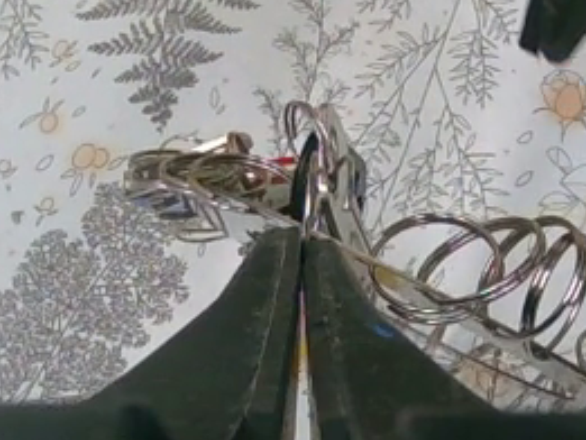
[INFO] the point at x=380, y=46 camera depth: 34 centimetres.
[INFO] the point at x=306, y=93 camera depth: 35 centimetres.
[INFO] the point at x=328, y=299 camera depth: 11 centimetres.
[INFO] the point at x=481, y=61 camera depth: 33 centimetres.
